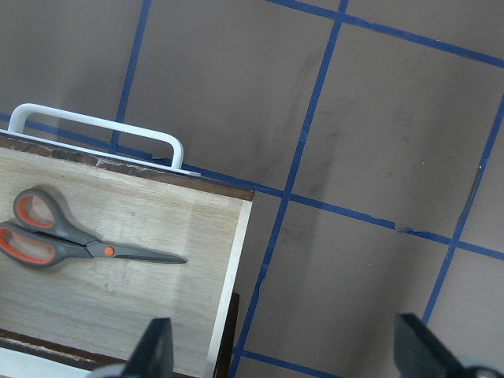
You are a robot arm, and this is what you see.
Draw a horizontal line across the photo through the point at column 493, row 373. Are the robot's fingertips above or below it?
The robot's fingertips appear above the point at column 493, row 373 in the photo.
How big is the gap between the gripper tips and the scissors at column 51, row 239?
Close to 31.8 centimetres.
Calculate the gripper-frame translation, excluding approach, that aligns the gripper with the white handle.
Move the gripper 23.2 centimetres to the left and 11.6 centimetres up.
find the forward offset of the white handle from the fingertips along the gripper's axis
Roughly 19.9 centimetres ahead of the tips.
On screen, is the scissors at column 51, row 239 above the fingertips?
Yes.
